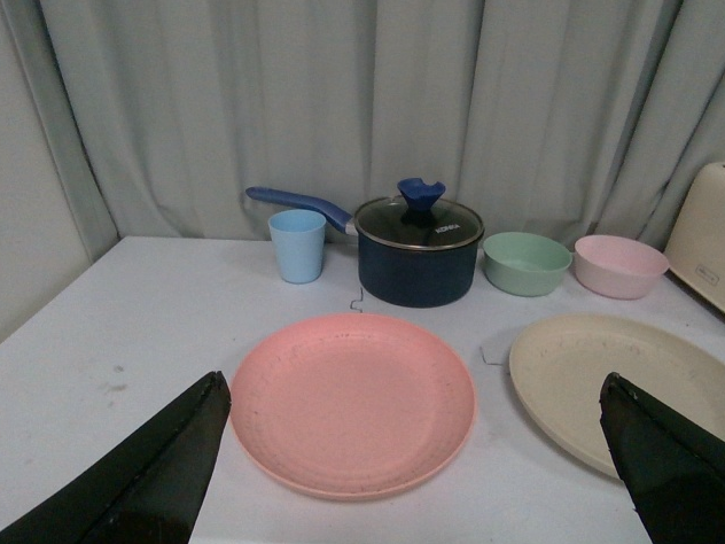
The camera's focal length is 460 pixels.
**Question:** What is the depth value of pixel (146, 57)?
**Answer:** About 59 centimeters.

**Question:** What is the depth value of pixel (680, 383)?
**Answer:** About 46 centimeters.

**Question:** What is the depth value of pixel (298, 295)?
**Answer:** About 61 centimeters.

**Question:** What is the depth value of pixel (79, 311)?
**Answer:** About 57 centimeters.

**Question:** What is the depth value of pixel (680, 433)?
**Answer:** About 8 centimeters.

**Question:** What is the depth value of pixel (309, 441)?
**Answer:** About 40 centimeters.

